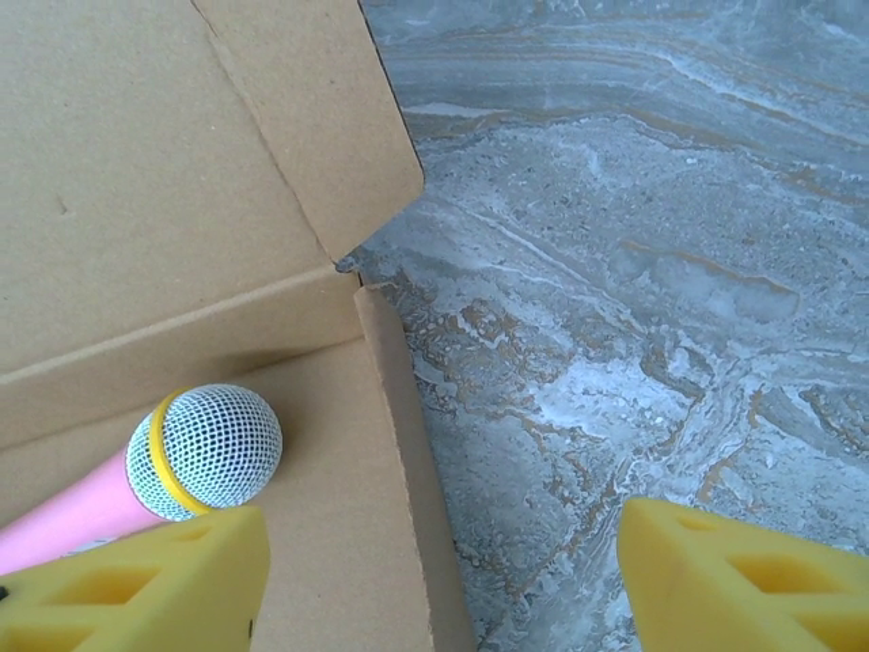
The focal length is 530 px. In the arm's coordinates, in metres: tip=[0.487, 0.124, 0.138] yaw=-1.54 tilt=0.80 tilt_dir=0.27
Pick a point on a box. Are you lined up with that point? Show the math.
Box: pixel (207, 150)
Where the gripper would land if it went straight down: (515, 514)
Error right in the picture ≈ -0.071 m
Error up in the picture ≈ 0.102 m
Picture right, in the arm's axes = (cos(yaw), sin(yaw)) = (cos(-1.54), sin(-1.54)) = (0.031, -1.000)
Picture up, in the arm's axes = (-sin(yaw), cos(yaw)) = (1.000, 0.031)
Move = error right × picture right + error up × picture up = -0.071 × (0.031, -1.000) + 0.102 × (1.000, 0.031) = (0.100, 0.074) m
Target = tip + move = (0.487, 0.124) + (0.100, 0.074) = (0.587, 0.198) m
Length of the move = √(0.100² + 0.074²) = 0.124 m
Lined up (within 0.02 m)? 0.124 ≥ 0.02, so no
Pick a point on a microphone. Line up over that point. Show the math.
Microphone: pixel (204, 454)
Where the gripper would land if it went straight down: (515, 514)
Error right in the picture ≈ -0.101 m
Error up in the picture ≈ 0.022 m
Picture right, in the arm's axes = (cos(yaw), sin(yaw)) = (cos(-1.54), sin(-1.54)) = (0.031, -1.000)
Picture up, in the arm's axes = (-sin(yaw), cos(yaw)) = (1.000, 0.031)
Move = error right × picture right + error up × picture up = -0.101 × (0.031, -1.000) + 0.022 × (1.000, 0.031) = (0.019, 0.102) m
Target = tip + move = (0.487, 0.124) + (0.019, 0.102) = (0.506, 0.226) m
Length of the move = √(0.019² + 0.102²) = 0.104 m
Lined up to begin with (within 0.02 m)? 0.104 ≥ 0.02, so no
